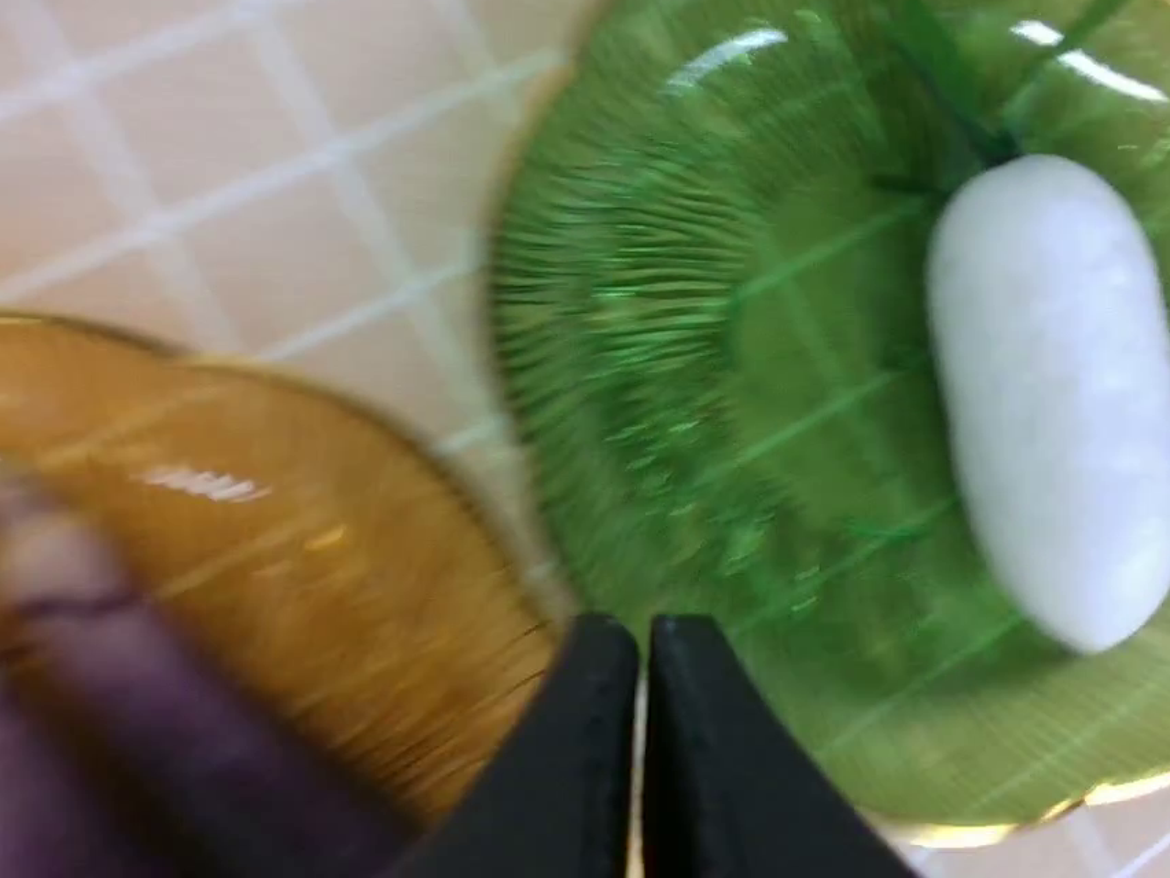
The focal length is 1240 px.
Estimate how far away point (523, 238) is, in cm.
28.7
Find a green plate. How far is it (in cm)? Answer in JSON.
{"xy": [669, 341], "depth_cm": 30.2}
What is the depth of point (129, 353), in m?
0.268
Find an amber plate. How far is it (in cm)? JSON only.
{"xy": [283, 493], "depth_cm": 26.4}
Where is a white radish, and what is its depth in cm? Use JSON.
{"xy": [1060, 392], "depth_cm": 28.3}
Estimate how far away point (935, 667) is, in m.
0.318
